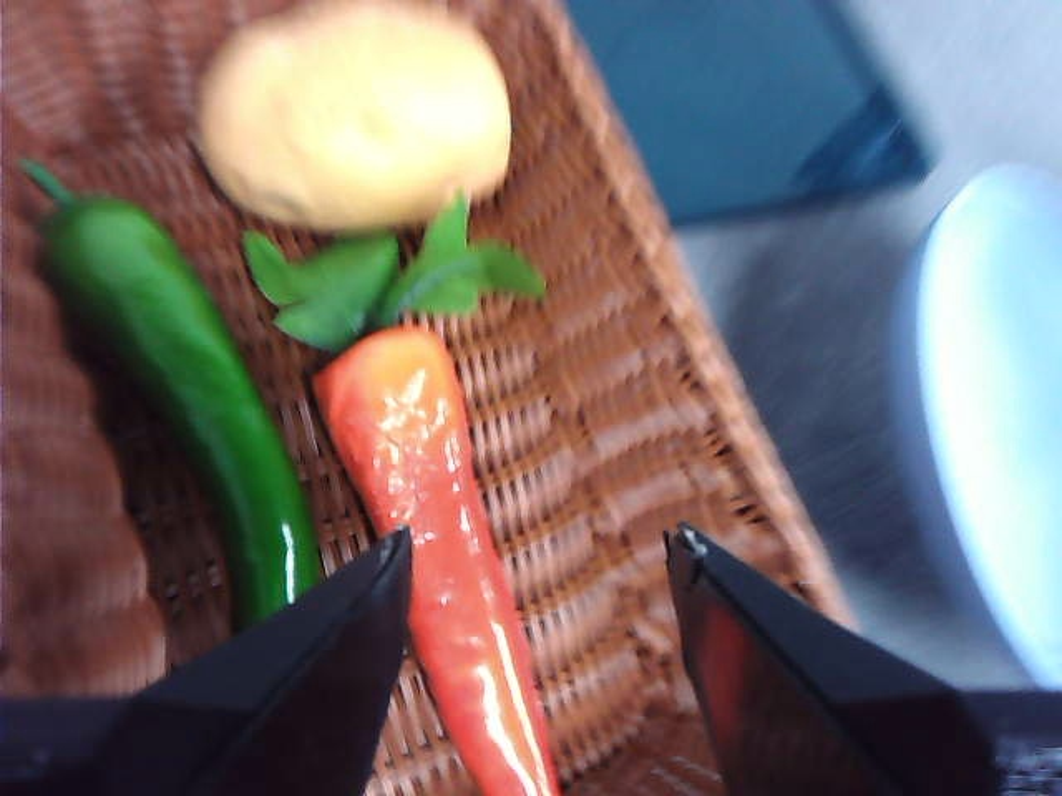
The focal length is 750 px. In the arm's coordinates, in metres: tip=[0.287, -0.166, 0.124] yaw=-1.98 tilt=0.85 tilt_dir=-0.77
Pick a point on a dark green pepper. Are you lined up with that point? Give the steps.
Dark green pepper: at (175, 390)
Where the gripper would land if it went straight down: (406, 630)
Error right in the picture: about -0.071 m
Error up in the picture: about 0.052 m
Picture right, in the arm's axes = (cos(yaw), sin(yaw)) = (cos(-1.98), sin(-1.98)) = (-0.398, -0.917)
Picture up, in the arm's axes = (-sin(yaw), cos(yaw)) = (0.917, -0.398)
Move = error right * picture right + error up * picture up = -0.071 * (-0.398, -0.917) + 0.052 * (0.917, -0.398) = (0.076, 0.044) m
New position = tip + move = (0.287, -0.166) + (0.076, 0.044) = (0.363, -0.122) m
Length of the move = sqrt(0.076^2 + 0.044^2) = 0.088 m
Lined up (within 0.02 m)? 0.088 >= 0.02, so no
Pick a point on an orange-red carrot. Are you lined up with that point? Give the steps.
Orange-red carrot: at (435, 533)
Where the gripper would land if it went straight down: (406, 630)
Error right in the picture: about -0.002 m
Error up in the picture: about 0.021 m
Picture right, in the arm's axes = (cos(yaw), sin(yaw)) = (cos(-1.98), sin(-1.98)) = (-0.398, -0.917)
Picture up, in the arm's axes = (-sin(yaw), cos(yaw)) = (0.917, -0.398)
Move = error right * picture right + error up * picture up = -0.002 * (-0.398, -0.917) + 0.021 * (0.917, -0.398) = (0.020, -0.007) m
New position = tip + move = (0.287, -0.166) + (0.020, -0.007) = (0.307, -0.173) m
Length of the move = sqrt(0.020^2 + (-0.007)^2) = 0.021 m
Lined up (within 0.02 m)? 0.021 >= 0.02, so no
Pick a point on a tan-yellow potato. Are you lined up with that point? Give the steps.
Tan-yellow potato: at (355, 113)
Where the gripper would land if it went straight down: (406, 630)
Error right in the picture: about -0.038 m
Error up in the picture: about 0.130 m
Picture right, in the arm's axes = (cos(yaw), sin(yaw)) = (cos(-1.98), sin(-1.98)) = (-0.398, -0.917)
Picture up, in the arm's axes = (-sin(yaw), cos(yaw)) = (0.917, -0.398)
Move = error right * picture right + error up * picture up = -0.038 * (-0.398, -0.917) + 0.130 * (0.917, -0.398) = (0.134, -0.017) m
New position = tip + move = (0.287, -0.166) + (0.134, -0.017) = (0.421, -0.183) m
Length of the move = sqrt(0.134^2 + (-0.017)^2) = 0.135 m
Lined up (within 0.02 m)? 0.135 >= 0.02, so no
